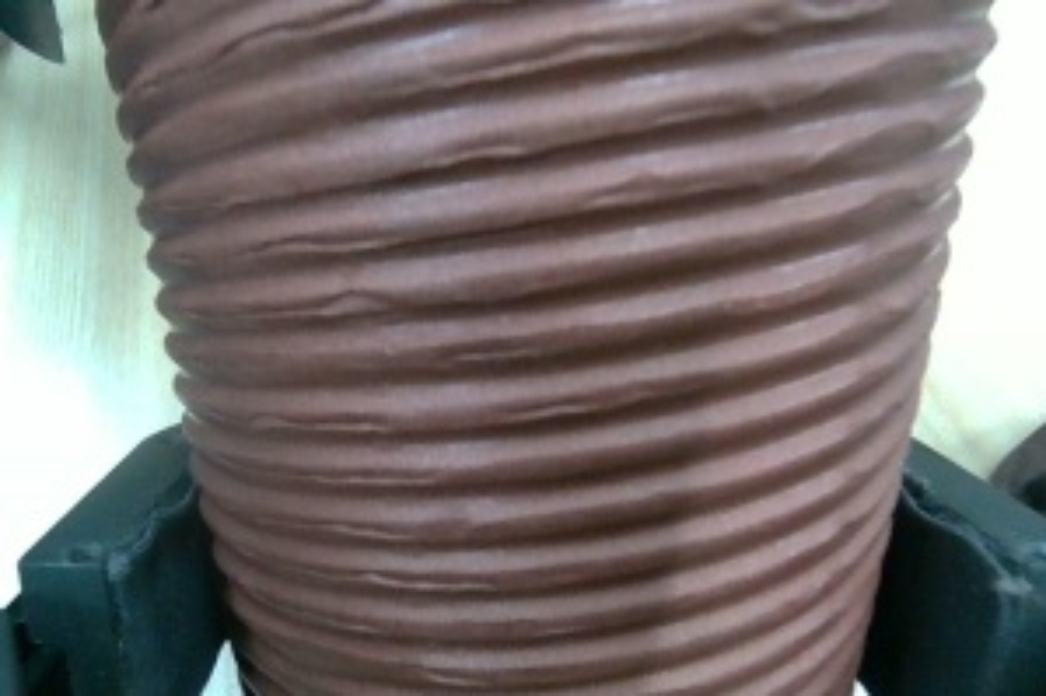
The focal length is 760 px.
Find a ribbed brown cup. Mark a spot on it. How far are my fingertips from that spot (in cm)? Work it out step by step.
Where the fingertips would meet: at (516, 463), depth ≈ 11.2 cm
Ribbed brown cup: at (557, 389), depth ≈ 5.0 cm
Forward = object depth − fingertip depth = 5.0 − 11.2 = -6.2 cm
Right of the fingertips ≈ -0.2 cm
Down from the fingertips ≈ -0.8 cm
Distance = √(forward² + right² + down²) = √((-6.2)² + (-0.2)² + (-0.8)²) = 6.3 cm
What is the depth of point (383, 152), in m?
0.05
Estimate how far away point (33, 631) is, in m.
0.07
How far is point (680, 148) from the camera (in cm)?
4.5
